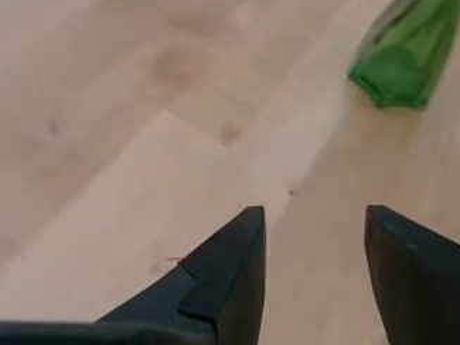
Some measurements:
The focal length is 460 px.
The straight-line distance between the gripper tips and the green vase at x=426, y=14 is 21.0 cm.
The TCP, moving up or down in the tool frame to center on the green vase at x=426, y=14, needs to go 4.0 cm up.
